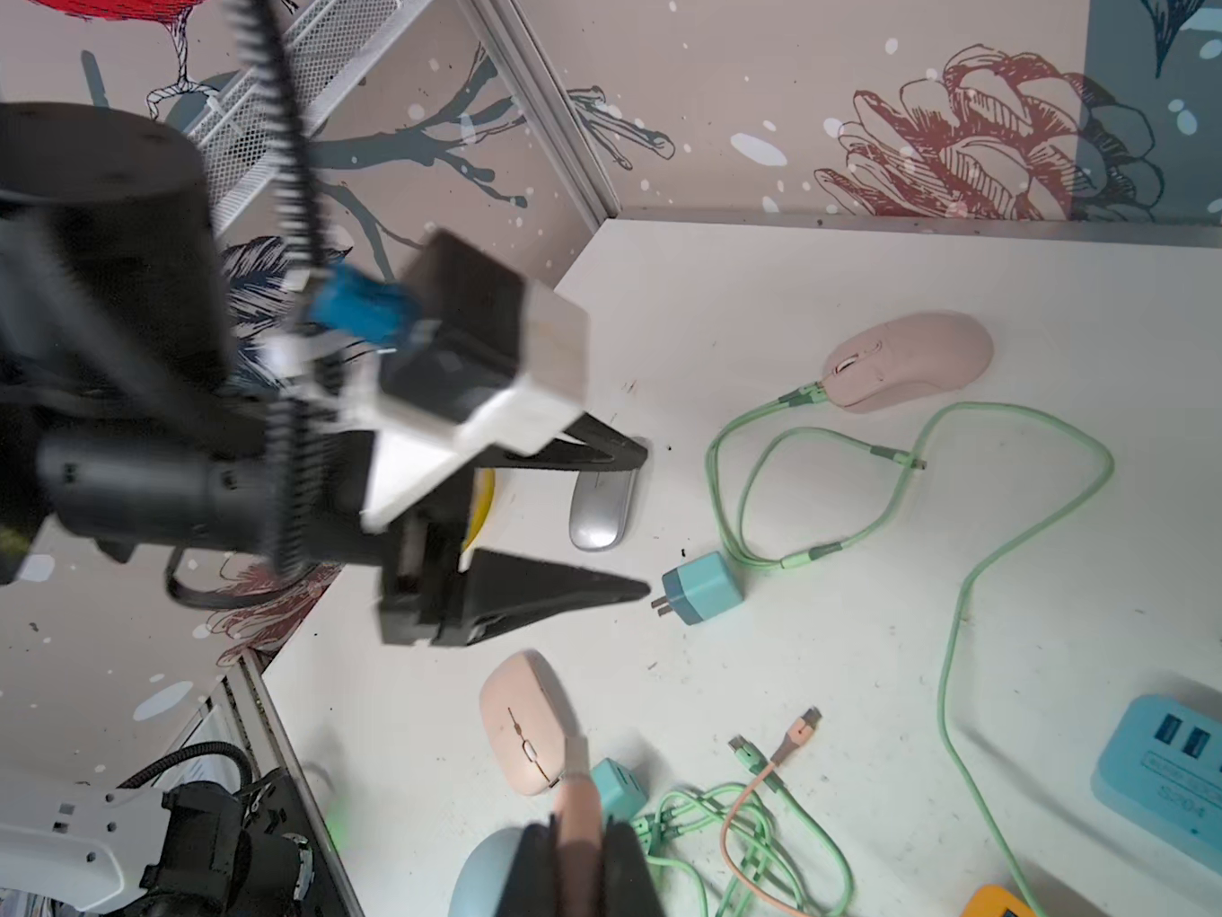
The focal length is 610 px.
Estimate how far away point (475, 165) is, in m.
0.75
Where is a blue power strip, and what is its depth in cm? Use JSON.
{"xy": [1207, 787], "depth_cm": 25.7}
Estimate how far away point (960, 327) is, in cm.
43.1
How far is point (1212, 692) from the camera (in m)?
0.29
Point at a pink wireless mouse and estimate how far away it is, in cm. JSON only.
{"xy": [914, 356], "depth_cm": 43.0}
